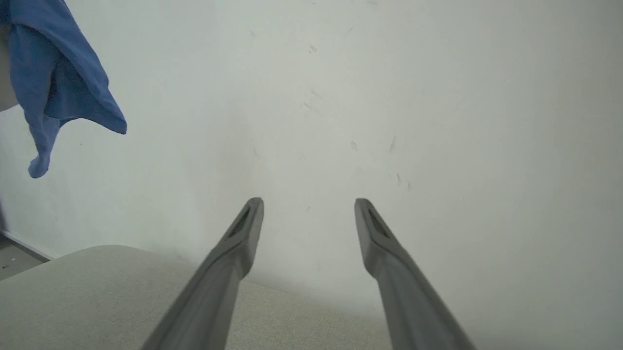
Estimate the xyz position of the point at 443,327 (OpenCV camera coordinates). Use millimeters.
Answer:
(32, 33, 57)

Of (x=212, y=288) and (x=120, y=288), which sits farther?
(x=120, y=288)

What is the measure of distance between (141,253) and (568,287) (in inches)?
30.47

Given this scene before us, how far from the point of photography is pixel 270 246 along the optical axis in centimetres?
53.2

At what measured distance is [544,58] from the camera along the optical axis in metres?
0.293

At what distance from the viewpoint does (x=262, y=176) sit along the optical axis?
0.495 meters

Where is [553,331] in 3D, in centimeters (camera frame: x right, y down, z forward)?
(38.1, 22.1, 35.9)

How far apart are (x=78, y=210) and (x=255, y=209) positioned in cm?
105.7

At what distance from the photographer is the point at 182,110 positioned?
0.531 meters

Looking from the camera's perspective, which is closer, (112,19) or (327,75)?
(327,75)

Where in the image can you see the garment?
(58, 83)

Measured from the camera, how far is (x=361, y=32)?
1.195ft

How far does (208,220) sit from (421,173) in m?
0.485

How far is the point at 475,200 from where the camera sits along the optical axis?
36.2 cm

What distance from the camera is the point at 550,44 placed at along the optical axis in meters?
0.287

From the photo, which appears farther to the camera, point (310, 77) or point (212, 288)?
point (310, 77)

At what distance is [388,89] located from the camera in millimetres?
370

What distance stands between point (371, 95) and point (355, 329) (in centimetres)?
35.7
